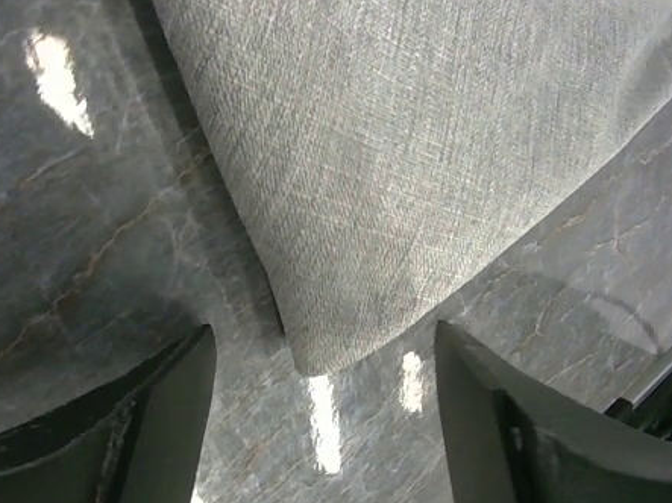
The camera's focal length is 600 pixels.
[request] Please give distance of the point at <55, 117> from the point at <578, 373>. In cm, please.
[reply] Approximately 30.6 centimetres
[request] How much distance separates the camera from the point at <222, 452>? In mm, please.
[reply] Approximately 169 millimetres
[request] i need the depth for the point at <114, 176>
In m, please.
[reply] Approximately 0.123 metres
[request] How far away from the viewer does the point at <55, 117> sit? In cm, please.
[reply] Approximately 11.2 centimetres
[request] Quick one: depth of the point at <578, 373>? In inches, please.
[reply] Approximately 13.1 inches
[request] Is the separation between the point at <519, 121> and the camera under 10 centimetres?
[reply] No
